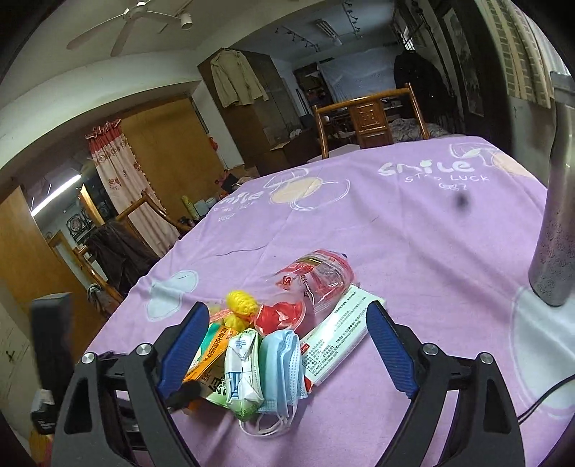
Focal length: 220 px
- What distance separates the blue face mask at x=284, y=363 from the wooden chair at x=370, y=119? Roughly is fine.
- Around 121 cm.
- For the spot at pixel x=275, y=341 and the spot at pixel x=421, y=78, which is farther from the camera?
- The spot at pixel x=421, y=78.
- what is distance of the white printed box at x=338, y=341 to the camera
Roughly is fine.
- Around 19 cm.
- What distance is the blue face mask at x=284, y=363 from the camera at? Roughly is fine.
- Around 16 cm.
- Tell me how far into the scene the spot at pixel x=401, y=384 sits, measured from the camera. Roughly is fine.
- Around 7 cm.
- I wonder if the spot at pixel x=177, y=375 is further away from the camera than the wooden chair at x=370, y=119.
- No.
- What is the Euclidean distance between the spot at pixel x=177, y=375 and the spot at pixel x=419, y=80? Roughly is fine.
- Around 274 cm.
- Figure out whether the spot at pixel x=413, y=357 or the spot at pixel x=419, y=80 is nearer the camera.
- The spot at pixel x=413, y=357.
